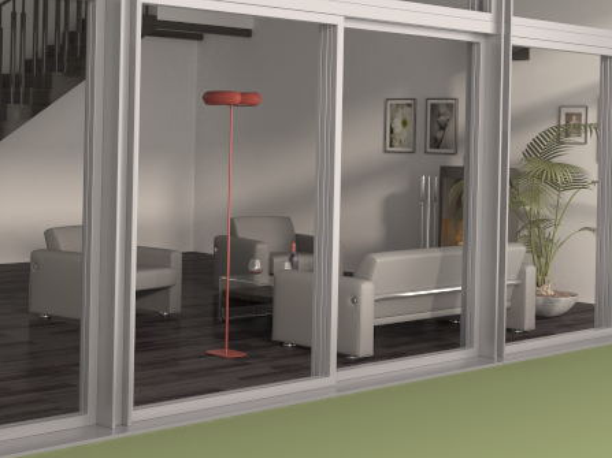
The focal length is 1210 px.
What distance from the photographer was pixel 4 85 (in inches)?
516

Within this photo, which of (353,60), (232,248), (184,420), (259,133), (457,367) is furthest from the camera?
(259,133)

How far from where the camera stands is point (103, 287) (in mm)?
6072

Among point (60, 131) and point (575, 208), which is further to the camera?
point (60, 131)

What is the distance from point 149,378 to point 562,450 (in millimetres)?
2563

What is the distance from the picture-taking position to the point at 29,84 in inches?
503

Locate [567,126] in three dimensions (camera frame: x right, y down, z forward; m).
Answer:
(2.25, -0.90, 10.69)

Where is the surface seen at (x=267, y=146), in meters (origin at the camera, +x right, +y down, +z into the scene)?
(-0.46, -0.98, 14.46)

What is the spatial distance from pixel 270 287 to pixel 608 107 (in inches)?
119

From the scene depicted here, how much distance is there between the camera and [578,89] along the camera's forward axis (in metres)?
11.6

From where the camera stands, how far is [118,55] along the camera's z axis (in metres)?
5.93

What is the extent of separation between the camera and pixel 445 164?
12.7 meters

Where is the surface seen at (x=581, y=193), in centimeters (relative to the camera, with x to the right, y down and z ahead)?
(256, -35, 1165)

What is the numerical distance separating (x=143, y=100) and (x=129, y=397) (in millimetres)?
8952

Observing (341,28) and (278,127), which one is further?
(278,127)

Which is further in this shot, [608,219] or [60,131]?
[60,131]

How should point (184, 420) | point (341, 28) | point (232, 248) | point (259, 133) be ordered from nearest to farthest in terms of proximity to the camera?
point (184, 420) → point (341, 28) → point (232, 248) → point (259, 133)

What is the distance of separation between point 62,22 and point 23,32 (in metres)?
1.55

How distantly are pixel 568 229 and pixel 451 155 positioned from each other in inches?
60.1

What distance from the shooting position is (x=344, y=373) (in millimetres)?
7512

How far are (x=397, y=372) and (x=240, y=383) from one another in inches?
41.9

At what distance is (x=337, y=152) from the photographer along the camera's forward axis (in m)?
7.22

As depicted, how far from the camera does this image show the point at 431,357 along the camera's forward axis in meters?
8.14
